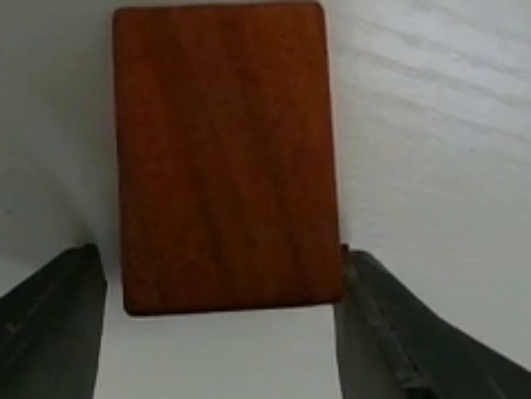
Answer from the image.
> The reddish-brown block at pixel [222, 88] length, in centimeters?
4 centimeters
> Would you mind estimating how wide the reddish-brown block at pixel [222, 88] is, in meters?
0.03 meters
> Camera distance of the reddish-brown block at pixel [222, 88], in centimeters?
12 centimeters
